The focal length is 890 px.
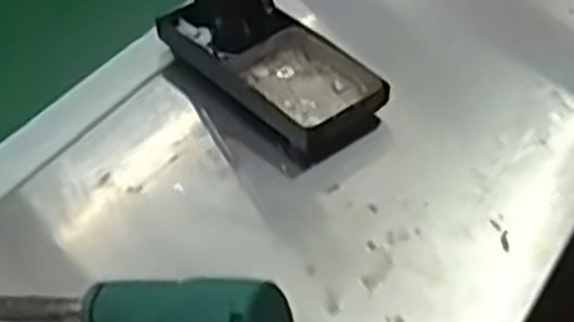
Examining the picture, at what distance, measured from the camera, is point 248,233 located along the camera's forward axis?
1.719ft

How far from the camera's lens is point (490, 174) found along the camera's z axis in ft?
1.848

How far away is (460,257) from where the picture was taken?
1.687 ft

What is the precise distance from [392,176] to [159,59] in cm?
20.4

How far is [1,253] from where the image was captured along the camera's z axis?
0.522m

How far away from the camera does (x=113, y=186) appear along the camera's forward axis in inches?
21.68

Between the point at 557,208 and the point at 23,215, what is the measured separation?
1.055ft

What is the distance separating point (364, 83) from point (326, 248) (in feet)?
0.447

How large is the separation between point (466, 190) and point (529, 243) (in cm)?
5.5

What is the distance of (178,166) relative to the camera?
56.3 centimetres

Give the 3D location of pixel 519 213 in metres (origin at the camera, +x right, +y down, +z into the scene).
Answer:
(0.137, 0.030, 0.534)

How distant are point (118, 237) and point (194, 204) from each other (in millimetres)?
50

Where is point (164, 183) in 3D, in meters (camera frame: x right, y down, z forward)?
(-0.077, 0.014, 0.553)

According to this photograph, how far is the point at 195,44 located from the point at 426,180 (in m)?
0.196

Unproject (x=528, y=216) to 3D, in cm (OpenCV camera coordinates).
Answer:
(14.2, 3.3, 53.2)

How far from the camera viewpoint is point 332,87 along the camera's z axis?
61.2 cm

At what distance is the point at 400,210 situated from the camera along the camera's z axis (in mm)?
538

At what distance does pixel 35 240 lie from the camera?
0.527 meters
